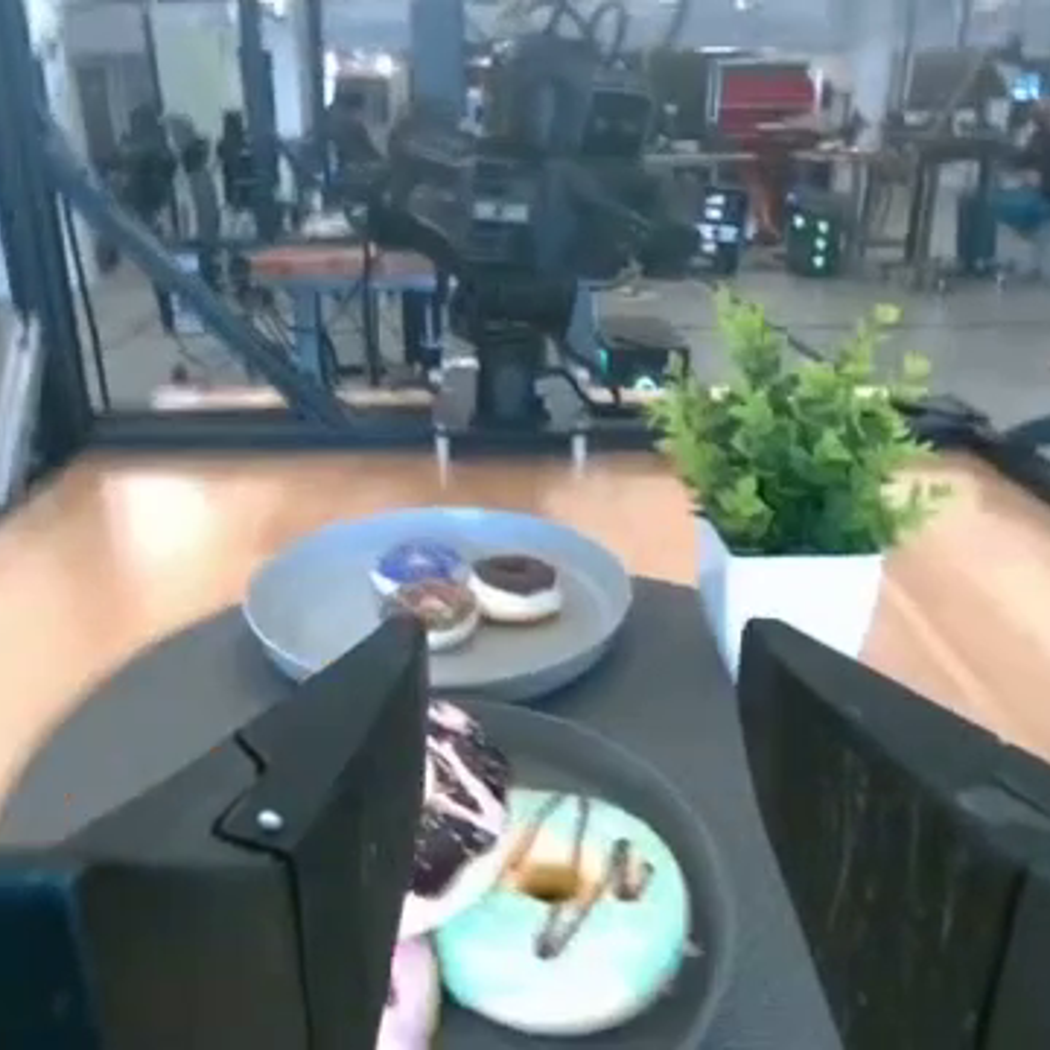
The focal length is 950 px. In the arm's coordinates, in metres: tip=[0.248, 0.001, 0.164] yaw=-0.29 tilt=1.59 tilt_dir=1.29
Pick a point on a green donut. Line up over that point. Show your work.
Green donut: pixel (555, 905)
Where the gripper would land: below the image
Offset right in the image ≈ 0.007 m
Offset up in the image ≈ 0.119 m
Image right, in the arm's axes = (cos(yaw), sin(yaw)) = (cos(-0.29), sin(-0.29)) = (0.958, -0.286)
Image up, in the arm's axes = (-sin(yaw), cos(yaw)) = (0.286, 0.958)
Move = offset right × image right + offset up × image up = 0.007 × (0.958, -0.286) + 0.119 × (0.286, 0.958) = (0.041, 0.112) m
New position = tip + move = (0.248, 0.001) + (0.041, 0.112) = (0.289, 0.113) m
Length of the move = √(0.041² + 0.112²) = 0.119 m
Lined up to begin with (within 0.02 m)? 0.119 ≥ 0.02, so no
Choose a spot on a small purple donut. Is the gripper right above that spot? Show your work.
Small purple donut: pixel (421, 570)
Where the gripper would land: below the image
Offset right in the image ≈ -0.047 m
Offset up in the image ≈ 0.362 m
Image right, in the arm's axes = (cos(yaw), sin(yaw)) = (cos(-0.29), sin(-0.29)) = (0.958, -0.286)
Image up, in the arm's axes = (-sin(yaw), cos(yaw)) = (0.286, 0.958)
Move = offset right × image right + offset up × image up = -0.047 × (0.958, -0.286) + 0.362 × (0.286, 0.958) = (0.059, 0.360) m
New position = tip + move = (0.248, 0.001) + (0.059, 0.360) = (0.307, 0.361) m
Length of the move = √(0.059² + 0.360²) = 0.365 m
Lined up (within 0.02 m)? 0.365 ≥ 0.02, so no
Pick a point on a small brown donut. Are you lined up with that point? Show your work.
Small brown donut: pixel (514, 584)
Where the gripper would land: below the image
Offset right in the image ≈ 0.000 m
Offset up in the image ≈ 0.342 m
Image right, in the arm's axes = (cos(yaw), sin(yaw)) = (cos(-0.29), sin(-0.29)) = (0.958, -0.286)
Image up, in the arm's axes = (-sin(yaw), cos(yaw)) = (0.286, 0.958)
Move = offset right × image right + offset up × image up = 0.000 × (0.958, -0.286) + 0.342 × (0.286, 0.958) = (0.098, 0.328) m
New position = tip + move = (0.248, 0.001) + (0.098, 0.328) = (0.346, 0.329) m
Length of the move = √(0.098² + 0.328²) = 0.342 m
Lined up (within 0.02 m)? 0.342 ≥ 0.02, so no
